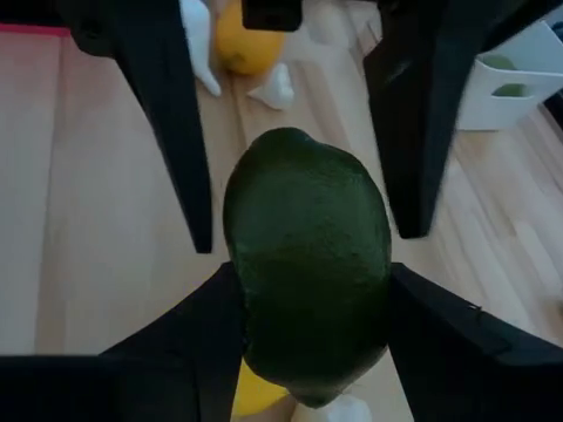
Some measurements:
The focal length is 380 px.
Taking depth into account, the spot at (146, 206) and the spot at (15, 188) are 0.079 m apart.
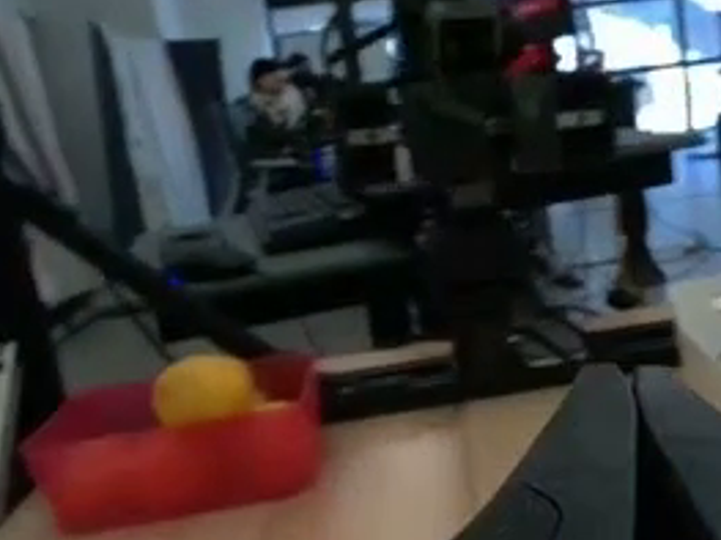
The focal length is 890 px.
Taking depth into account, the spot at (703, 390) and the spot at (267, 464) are 0.310 m apart.
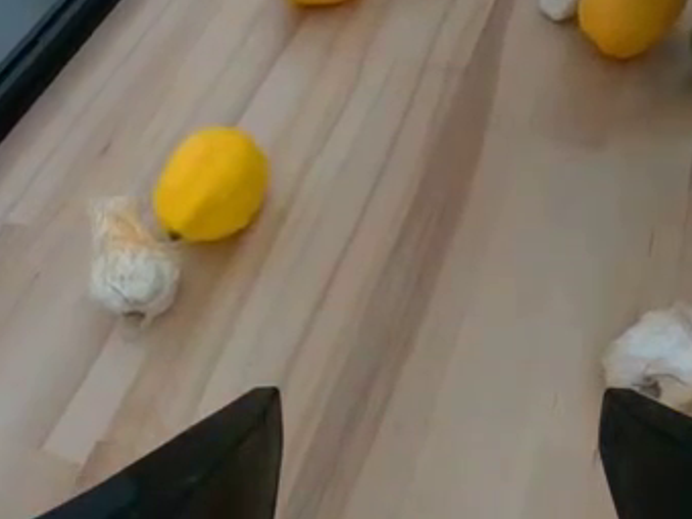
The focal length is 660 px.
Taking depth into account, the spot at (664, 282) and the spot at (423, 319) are 0.120 m apart.
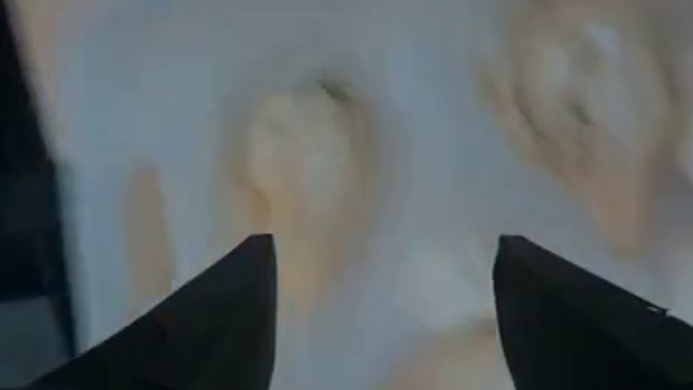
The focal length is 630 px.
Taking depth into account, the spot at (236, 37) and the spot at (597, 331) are 0.163 m apart.
